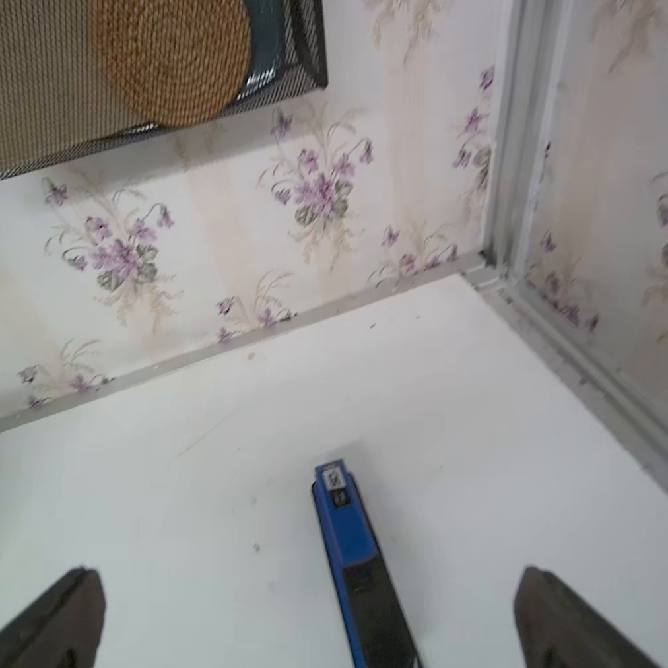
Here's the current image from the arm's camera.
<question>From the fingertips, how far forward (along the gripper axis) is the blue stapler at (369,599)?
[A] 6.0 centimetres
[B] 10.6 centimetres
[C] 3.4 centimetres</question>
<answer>B</answer>
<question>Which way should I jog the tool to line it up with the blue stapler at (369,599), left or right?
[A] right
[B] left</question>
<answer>A</answer>
